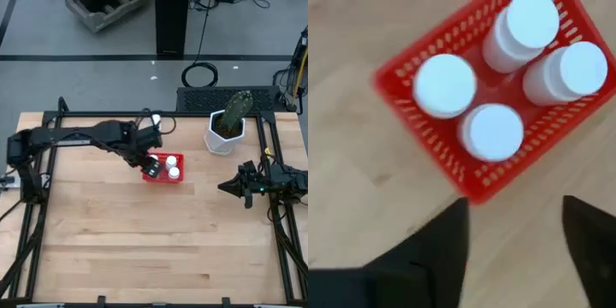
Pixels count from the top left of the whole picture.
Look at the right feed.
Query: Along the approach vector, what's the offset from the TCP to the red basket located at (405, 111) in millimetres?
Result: 87 millimetres
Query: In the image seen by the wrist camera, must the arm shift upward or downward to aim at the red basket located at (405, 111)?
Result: up
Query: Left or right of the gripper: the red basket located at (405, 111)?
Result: left
